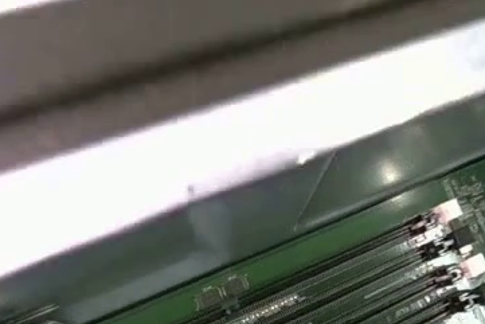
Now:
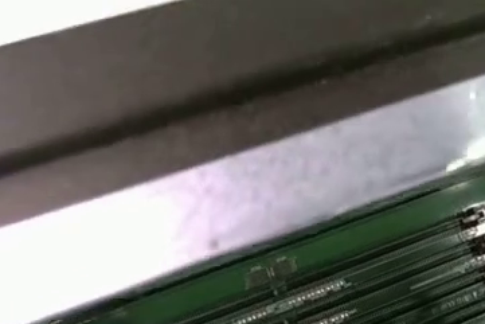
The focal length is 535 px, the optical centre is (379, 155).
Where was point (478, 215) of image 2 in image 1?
[426, 221]
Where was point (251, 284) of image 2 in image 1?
[202, 305]
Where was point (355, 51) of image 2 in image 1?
[309, 19]
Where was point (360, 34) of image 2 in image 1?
[313, 3]
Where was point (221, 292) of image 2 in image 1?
[171, 315]
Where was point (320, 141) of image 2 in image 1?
[281, 98]
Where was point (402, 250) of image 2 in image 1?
[353, 261]
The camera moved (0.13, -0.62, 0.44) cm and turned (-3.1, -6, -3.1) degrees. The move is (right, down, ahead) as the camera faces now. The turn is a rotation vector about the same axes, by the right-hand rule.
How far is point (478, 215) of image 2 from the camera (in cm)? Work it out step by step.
Same point in image 1: (426, 221)
Lens distortion: small
Without the rotation = (426, 221) rotated by (3.1, 6, 3.1) degrees = (480, 196)
Shift in y = 196 − 215 = -19 px
Pixels from centre = 196 − 155 = 41 px
Depth = (focal length × move down − pixels from centre × move ahead) ÷ shift = (535 × (-0.62) − 41 × 0.44) ÷ (-19) = (-331.7 − 18.04) ÷ (-19) = -349.74 ÷ (-19) = 18.4 cm
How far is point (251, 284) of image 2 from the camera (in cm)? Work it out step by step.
Same point in image 1: (202, 305)
Lens distortion: small
Without the rotation = (202, 305) rotated by (3.1, 6, 3.1) degrees = (257, 263)
Shift in y = 263 − 284 = -21 px
Pixels from centre = 263 − 155 = 108 px
Depth = (focal length × move down − pixels from centre × move ahead) ÷ shift = (535 × (-0.62) − 108 × 0.44) ÷ (-21) = (-331.7 − 47.52) ÷ (-21) = -379.22 ÷ (-21) = 18.1 cm
